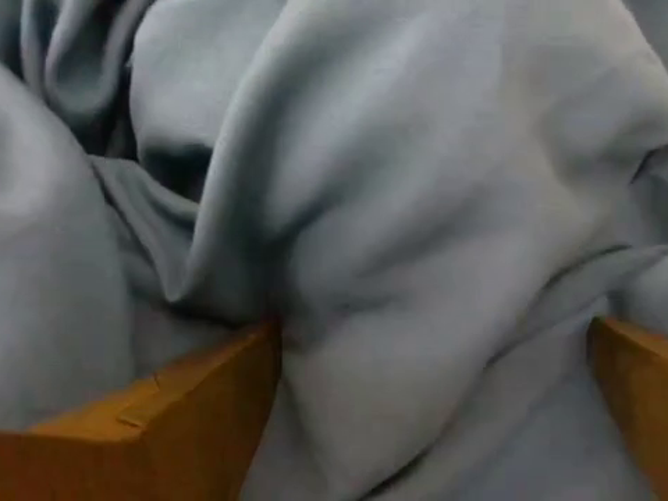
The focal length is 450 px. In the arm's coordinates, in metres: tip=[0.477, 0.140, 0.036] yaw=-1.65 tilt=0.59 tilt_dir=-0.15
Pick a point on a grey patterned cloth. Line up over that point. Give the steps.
Grey patterned cloth: at (441, 176)
Spot straight below the gripper: (439, 333)
Gap right in the picture ≈ -0.003 m
Gap up in the picture ≈ 0.026 m
Picture right, in the arm's axes = (cos(yaw), sin(yaw)) = (cos(-1.65), sin(-1.65)) = (-0.079, -0.997)
Picture up, in the arm's axes = (-sin(yaw), cos(yaw)) = (0.997, -0.079)
Move = gap right × picture right + gap up × picture up = -0.003 × (-0.079, -0.997) + 0.026 × (0.997, -0.079) = (0.026, 0.001) m
Goal = tip + move = (0.477, 0.140) + (0.026, 0.001) = (0.503, 0.141) m
Length of the move = √(0.026² + 0.001²) = 0.026 m
Lined up before the move (within 0.02 m)? 0.026 ≥ 0.02, so no
